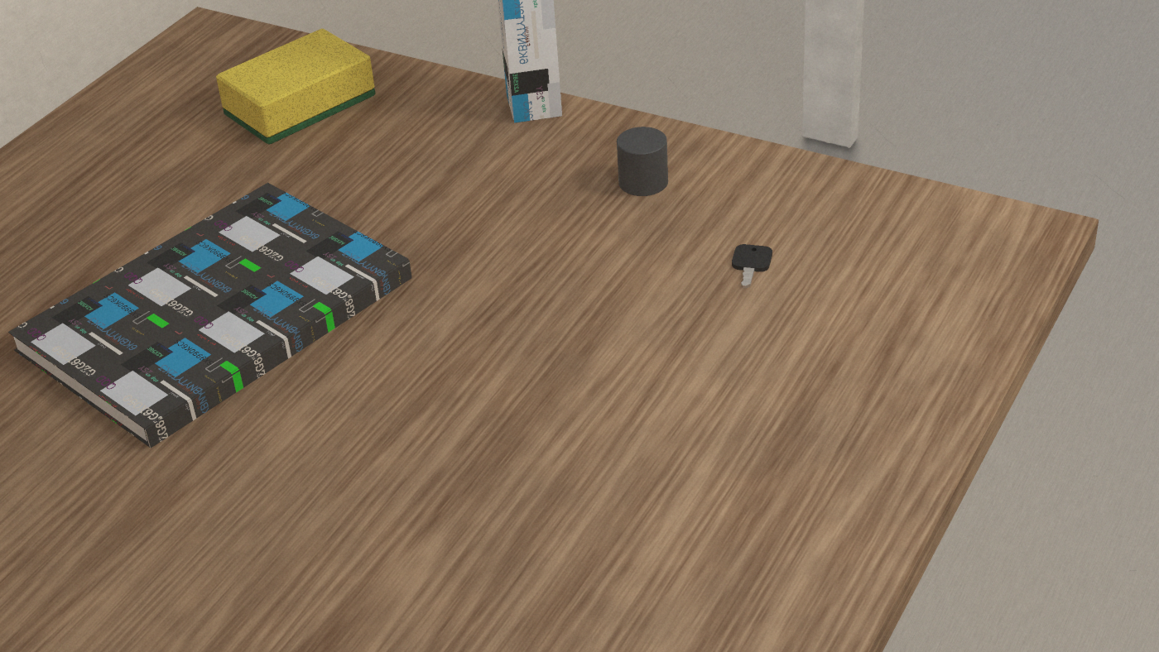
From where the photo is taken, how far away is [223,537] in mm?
1104

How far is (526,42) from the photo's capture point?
4.656ft

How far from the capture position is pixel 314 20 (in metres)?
3.283

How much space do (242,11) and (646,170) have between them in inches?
84.22

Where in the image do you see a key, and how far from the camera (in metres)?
(751,261), 1.291 metres

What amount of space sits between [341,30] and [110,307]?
205.1 centimetres

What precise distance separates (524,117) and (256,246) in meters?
0.268

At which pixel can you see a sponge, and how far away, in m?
(295, 85), 1.456 m

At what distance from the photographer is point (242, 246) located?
51.91 inches

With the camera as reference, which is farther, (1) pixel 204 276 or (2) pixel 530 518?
(1) pixel 204 276

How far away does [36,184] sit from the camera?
56.43 inches

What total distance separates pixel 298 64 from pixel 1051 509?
3.838 ft

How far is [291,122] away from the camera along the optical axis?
1464mm

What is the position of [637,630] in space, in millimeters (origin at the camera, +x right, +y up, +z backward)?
(33, -177, -1024)

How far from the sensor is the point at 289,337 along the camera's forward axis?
1.231m

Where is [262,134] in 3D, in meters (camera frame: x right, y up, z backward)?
(-0.262, 0.158, -1.458)

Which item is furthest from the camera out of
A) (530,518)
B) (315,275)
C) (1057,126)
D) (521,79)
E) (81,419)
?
(1057,126)

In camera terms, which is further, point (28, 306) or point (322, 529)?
point (28, 306)

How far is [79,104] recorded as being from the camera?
1.529 meters
